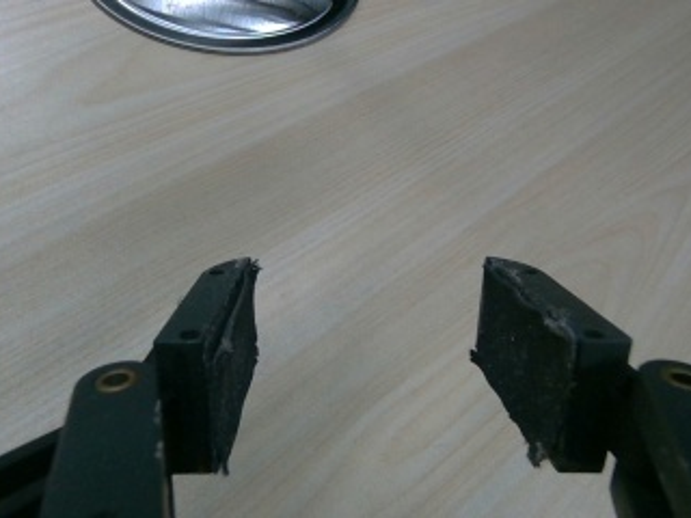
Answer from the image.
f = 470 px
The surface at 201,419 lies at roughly 7.2 centimetres from the camera.
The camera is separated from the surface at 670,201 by 24.0 centimetres.
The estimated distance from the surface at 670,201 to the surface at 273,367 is 21.6 centimetres.
